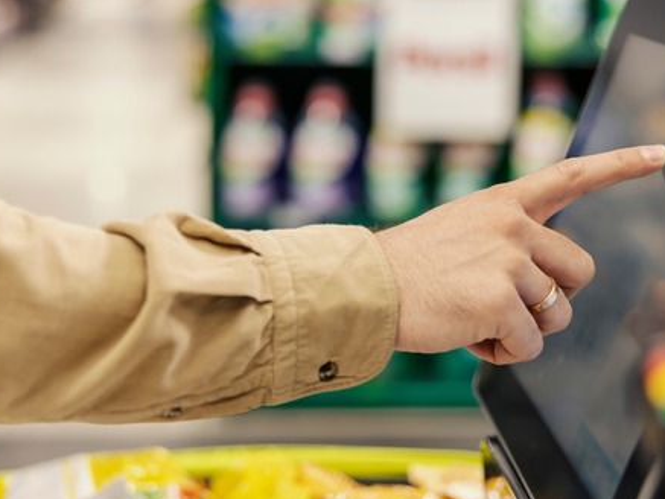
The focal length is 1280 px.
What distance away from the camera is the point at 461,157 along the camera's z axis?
4.02 metres

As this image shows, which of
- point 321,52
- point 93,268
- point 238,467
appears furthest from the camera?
point 321,52

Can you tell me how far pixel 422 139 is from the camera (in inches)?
155

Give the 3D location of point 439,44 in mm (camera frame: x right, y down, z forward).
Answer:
(319, -613, 3831)

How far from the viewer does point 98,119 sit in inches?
394

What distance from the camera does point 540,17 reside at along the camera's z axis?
3.95 m

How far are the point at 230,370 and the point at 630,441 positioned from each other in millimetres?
287

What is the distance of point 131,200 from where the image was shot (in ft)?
23.7

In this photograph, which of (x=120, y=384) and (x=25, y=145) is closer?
(x=120, y=384)

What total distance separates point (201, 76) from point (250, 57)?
4377 mm

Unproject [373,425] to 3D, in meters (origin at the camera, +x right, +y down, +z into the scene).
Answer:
(0.13, 0.56, 4.08)

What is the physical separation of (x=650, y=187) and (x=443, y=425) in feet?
10.3

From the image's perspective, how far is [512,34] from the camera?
12.7 ft

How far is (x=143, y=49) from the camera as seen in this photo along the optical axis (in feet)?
47.9

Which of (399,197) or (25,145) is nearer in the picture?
(399,197)

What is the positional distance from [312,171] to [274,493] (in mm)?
2537

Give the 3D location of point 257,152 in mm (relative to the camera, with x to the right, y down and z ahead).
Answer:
(-229, -298, 3954)

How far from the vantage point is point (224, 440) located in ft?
12.8

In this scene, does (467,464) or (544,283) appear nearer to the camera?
(544,283)

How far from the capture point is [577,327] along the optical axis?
1083 mm

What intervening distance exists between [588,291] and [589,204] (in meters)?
0.09

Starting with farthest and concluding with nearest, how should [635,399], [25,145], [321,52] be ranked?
[25,145] → [321,52] → [635,399]

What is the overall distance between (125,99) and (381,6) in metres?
7.31
